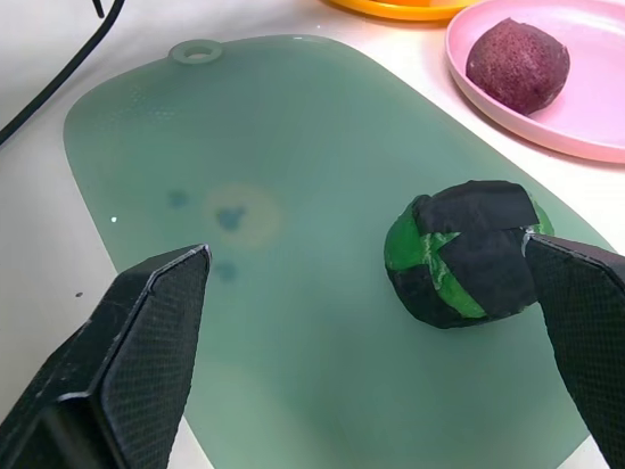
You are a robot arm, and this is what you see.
The depth of the spot at pixel column 49, row 166 is 0.249 metres.
The range from the camera to the spot at pixel column 564, row 134 is 0.257 metres.
Looking through the camera, the spot at pixel column 130, row 251 is about 0.210 metres away.
The estimated depth of the spot at pixel column 576, row 356 from the camera is 0.080 metres.
